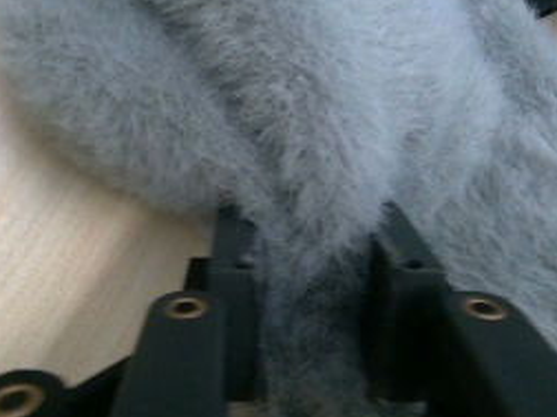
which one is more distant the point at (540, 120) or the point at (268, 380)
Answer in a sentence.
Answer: The point at (540, 120) is deeper.
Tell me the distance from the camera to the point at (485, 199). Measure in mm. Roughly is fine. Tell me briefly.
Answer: Around 108 millimetres.
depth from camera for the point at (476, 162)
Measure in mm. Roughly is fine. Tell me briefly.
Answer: 113 millimetres from the camera.
